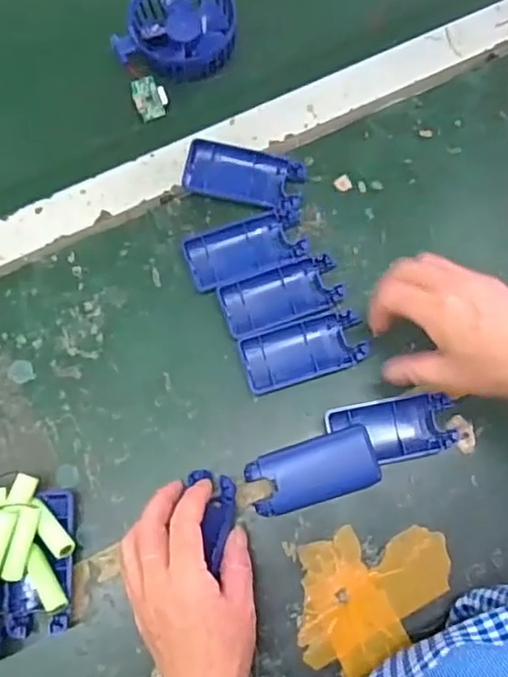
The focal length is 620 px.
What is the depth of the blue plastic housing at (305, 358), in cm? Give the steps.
Endpoints: (245, 377), (368, 339)
Physical size ≈ 9.8 cm
Size in pixels = √((368 − 245)² + (377 − 339)²) = 129 px
Distance from the camera = focal length × physical size ÷ size in pixels = 620 × 9.8 ÷ 129 = 47.1 cm
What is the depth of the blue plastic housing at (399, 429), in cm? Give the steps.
Endpoints: (326, 432), (454, 407)
Physical size ≈ 9.7 cm
Size in pixels = √((454 − 326)² + (432 − 407)²) = 130 px
Distance from the camera = focal length × physical size ÷ size in pixels = 620 × 9.7 ÷ 130 = 46.3 cm
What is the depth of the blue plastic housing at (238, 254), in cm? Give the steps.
Endpoints: (191, 278), (306, 240)
Physical size ≈ 9.6 cm
Size in pixels = √((306 − 191)² + (278 − 240)²) = 121 px
Distance from the camera = focal length × physical size ÷ size in pixels = 620 × 9.6 ÷ 121 = 49.2 cm
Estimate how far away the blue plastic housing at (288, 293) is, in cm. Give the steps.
Endpoints: (220, 307), (334, 267)
Physical size ≈ 9.5 cm
Size in pixels = √((334 − 220)² + (307 − 267)²) = 121 px
Distance from the camera = focal length × physical size ÷ size in pixels = 620 × 9.5 ÷ 121 = 48.7 cm
